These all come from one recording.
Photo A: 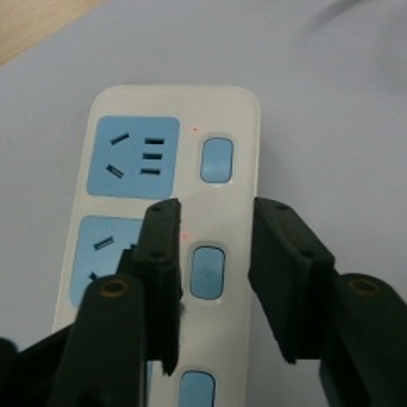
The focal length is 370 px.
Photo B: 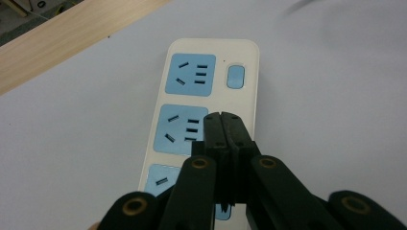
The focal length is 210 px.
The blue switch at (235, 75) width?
1.2 centimeters
